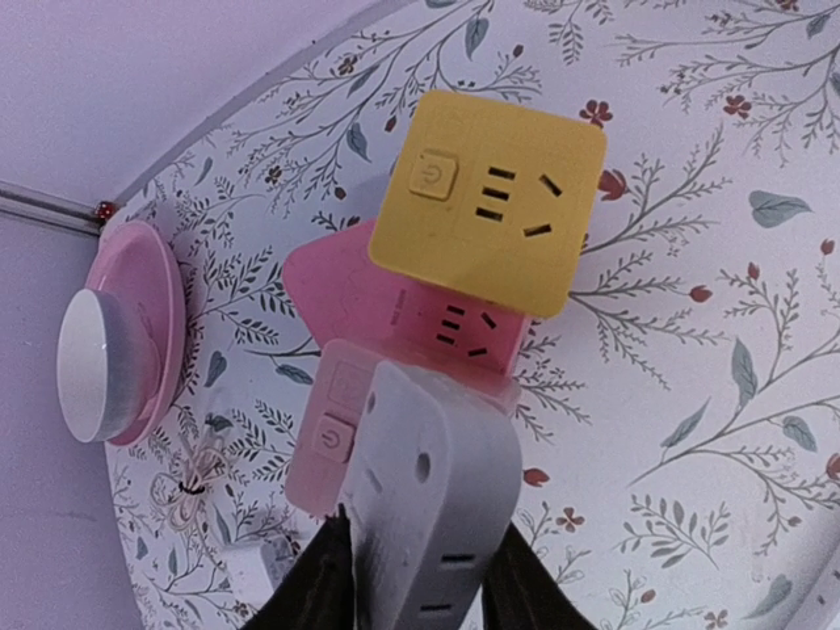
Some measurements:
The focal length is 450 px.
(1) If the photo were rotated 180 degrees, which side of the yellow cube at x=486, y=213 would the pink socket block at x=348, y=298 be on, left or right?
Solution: Right.
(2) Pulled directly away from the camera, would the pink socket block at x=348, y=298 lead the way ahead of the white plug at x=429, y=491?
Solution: Yes.
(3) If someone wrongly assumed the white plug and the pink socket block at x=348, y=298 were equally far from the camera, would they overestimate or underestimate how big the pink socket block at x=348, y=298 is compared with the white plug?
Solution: Underestimate.
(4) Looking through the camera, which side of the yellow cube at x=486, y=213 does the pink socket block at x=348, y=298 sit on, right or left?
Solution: Left.
